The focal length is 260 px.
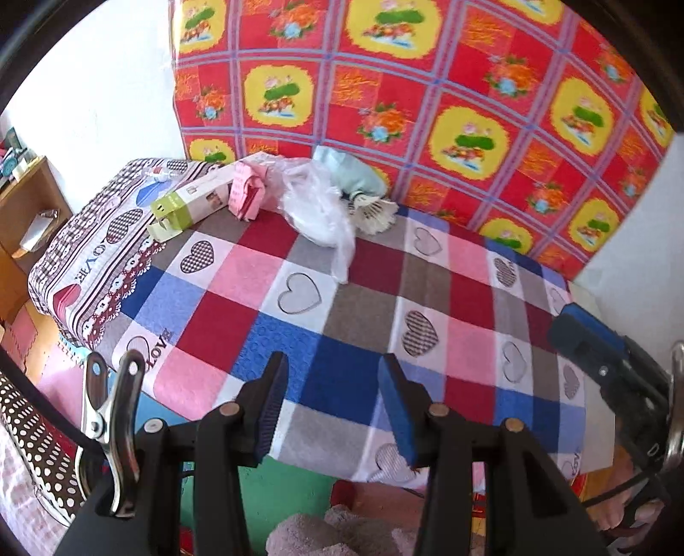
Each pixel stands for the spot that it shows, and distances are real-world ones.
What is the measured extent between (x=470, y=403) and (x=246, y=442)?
266 mm

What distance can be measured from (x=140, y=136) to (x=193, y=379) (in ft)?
1.838

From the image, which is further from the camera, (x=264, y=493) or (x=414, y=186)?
(x=264, y=493)

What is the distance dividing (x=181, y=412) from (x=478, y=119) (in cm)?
50.4

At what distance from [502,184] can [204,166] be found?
1.730ft

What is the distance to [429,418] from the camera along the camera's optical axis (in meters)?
0.073

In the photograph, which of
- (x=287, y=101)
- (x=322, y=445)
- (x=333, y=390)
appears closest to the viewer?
(x=322, y=445)

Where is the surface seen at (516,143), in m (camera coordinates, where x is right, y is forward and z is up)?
(0.263, 0.258, 0.212)

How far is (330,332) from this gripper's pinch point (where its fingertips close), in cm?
14.8

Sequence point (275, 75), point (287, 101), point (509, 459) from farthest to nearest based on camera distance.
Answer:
point (287, 101) → point (275, 75) → point (509, 459)

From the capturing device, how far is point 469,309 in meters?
0.314

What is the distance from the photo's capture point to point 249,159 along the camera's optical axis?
1.246 feet

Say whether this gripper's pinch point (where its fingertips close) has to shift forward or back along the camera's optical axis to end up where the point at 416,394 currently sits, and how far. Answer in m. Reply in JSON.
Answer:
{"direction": "back", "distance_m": 0.043}

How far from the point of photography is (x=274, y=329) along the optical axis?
273mm

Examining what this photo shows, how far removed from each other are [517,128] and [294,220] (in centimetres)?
34.4

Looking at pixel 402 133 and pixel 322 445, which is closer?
pixel 322 445

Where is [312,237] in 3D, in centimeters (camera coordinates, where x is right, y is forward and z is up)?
(-2.4, 31.9, 6.7)

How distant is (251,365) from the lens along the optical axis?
24.8 centimetres

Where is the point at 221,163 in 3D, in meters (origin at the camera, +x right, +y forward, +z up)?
(-0.213, 0.431, 0.249)

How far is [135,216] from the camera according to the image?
0.346 metres

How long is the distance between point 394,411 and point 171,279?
31.0cm

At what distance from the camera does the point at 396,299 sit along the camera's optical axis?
310 mm

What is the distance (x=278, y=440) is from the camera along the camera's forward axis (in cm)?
21.1

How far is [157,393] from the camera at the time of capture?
216 millimetres

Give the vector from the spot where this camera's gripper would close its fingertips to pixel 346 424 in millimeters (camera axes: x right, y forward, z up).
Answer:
(14, 96, -90)

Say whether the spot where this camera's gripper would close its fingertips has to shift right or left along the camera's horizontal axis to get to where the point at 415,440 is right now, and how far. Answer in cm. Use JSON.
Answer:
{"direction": "right", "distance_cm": 2.6}

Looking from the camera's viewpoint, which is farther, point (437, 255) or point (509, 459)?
point (437, 255)
